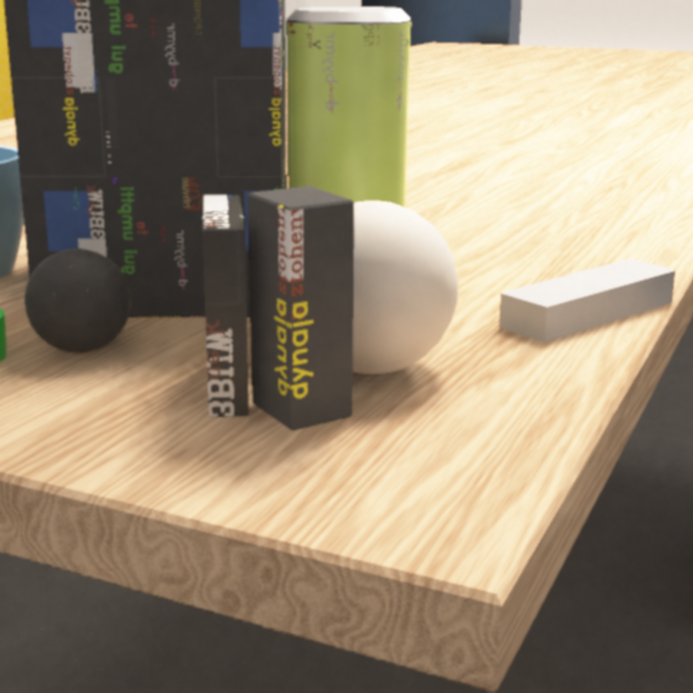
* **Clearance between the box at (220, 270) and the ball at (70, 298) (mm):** 36
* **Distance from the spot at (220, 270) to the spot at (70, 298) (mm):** 86
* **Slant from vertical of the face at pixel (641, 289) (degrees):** 1
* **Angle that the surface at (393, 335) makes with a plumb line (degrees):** 15
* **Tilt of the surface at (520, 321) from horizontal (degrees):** 90
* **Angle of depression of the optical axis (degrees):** 19
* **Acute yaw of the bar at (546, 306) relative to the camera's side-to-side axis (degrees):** 40
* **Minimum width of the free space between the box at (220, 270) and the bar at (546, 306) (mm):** 119
